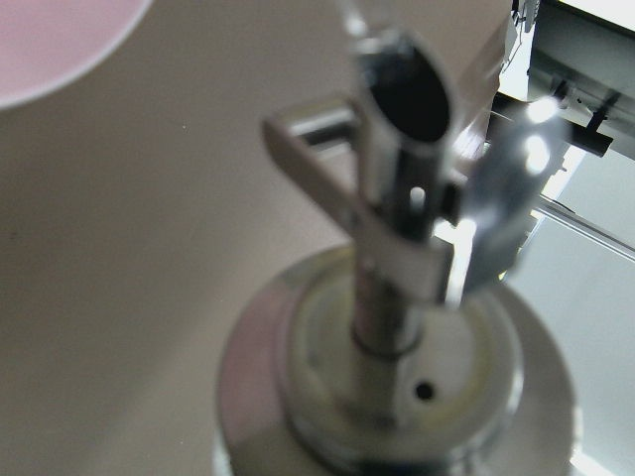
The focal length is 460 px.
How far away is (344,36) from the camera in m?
0.37

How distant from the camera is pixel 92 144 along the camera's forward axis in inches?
9.37

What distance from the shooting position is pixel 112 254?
0.29 metres

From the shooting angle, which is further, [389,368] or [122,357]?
[122,357]

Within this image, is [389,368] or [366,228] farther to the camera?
[389,368]

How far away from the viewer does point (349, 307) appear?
6.57 inches

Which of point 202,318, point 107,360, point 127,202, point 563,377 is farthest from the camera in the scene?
point 202,318

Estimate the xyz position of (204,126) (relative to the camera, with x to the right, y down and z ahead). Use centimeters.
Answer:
(-7.4, -7.2, 29.8)

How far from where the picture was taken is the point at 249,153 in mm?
353

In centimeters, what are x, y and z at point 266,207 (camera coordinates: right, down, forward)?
(-4.8, -2.6, 41.8)

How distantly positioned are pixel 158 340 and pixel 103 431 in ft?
0.31

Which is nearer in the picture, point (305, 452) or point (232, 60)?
point (305, 452)

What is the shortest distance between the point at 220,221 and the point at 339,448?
257mm

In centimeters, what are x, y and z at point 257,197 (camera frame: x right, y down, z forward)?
(-5.3, -3.4, 39.7)

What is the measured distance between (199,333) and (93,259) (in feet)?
0.60

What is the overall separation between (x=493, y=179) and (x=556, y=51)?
83.3 centimetres

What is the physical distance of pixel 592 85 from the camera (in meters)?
0.81

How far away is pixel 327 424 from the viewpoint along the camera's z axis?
146 mm

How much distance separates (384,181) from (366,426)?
0.272 feet

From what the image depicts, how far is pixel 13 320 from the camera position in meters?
0.26

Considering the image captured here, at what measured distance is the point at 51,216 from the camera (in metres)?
0.24

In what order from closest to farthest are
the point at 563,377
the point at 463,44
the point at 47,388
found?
1. the point at 563,377
2. the point at 47,388
3. the point at 463,44

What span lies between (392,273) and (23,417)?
307mm
